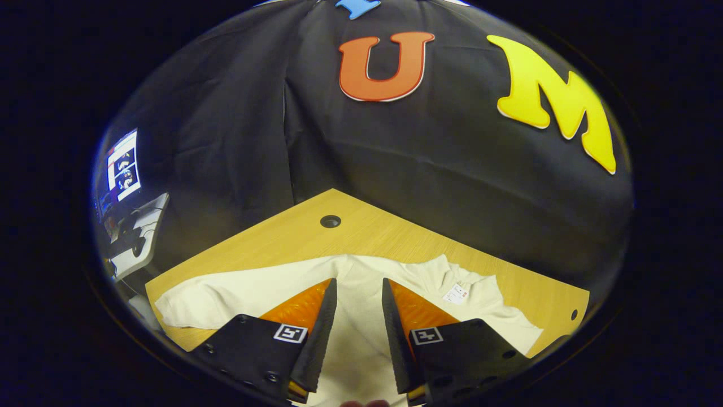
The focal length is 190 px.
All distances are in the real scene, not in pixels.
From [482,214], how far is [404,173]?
234mm

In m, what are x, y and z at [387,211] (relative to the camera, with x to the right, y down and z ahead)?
(0.077, 0.012, 0.552)

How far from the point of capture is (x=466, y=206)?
385mm

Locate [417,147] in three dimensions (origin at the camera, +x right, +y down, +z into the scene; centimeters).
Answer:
(13.4, -16.7, 40.6)

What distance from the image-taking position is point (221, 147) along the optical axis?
0.546 meters

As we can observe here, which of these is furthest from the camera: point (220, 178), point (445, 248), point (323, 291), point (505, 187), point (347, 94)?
point (220, 178)

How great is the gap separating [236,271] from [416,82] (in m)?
0.626

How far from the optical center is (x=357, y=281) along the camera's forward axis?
11.73 inches

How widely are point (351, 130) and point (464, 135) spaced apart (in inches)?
12.84

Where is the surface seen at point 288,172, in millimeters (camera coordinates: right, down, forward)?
(-328, -181, 742)

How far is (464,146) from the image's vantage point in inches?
13.00

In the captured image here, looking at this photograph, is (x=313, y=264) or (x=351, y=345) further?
(x=313, y=264)

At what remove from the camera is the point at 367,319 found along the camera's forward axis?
23.2 centimetres

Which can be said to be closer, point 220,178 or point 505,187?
point 505,187

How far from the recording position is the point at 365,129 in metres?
0.474

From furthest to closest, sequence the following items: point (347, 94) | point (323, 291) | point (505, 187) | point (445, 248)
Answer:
point (347, 94)
point (445, 248)
point (505, 187)
point (323, 291)

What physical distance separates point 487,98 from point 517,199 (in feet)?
0.845

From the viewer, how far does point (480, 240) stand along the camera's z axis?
390 millimetres

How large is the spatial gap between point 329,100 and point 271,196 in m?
0.534

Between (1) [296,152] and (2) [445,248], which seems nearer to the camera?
(2) [445,248]

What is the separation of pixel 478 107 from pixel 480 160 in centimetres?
13.7

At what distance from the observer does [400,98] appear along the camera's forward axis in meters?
0.369

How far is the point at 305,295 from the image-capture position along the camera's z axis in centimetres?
11.1
